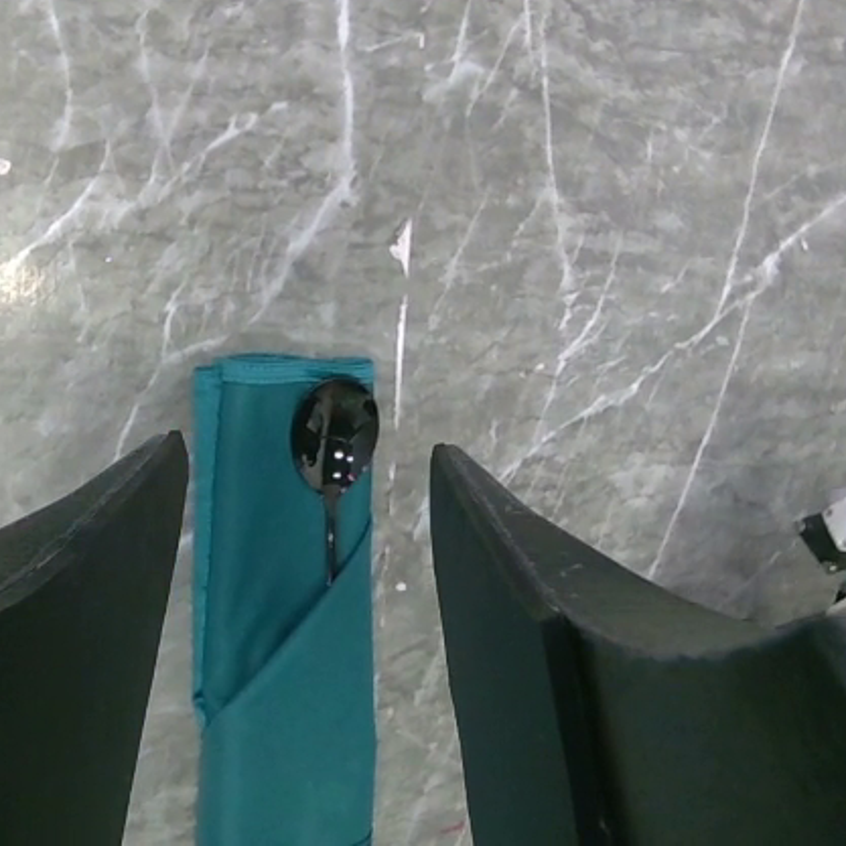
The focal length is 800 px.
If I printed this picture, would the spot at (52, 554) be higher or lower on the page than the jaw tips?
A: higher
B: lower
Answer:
B
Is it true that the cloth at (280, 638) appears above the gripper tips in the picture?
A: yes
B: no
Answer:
B
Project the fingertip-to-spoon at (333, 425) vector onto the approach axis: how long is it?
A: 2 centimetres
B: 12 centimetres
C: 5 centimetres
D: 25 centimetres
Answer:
B
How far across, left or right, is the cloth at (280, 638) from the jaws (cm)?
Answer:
2 centimetres left.
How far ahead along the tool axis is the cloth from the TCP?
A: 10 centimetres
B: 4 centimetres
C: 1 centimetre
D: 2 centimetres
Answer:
B
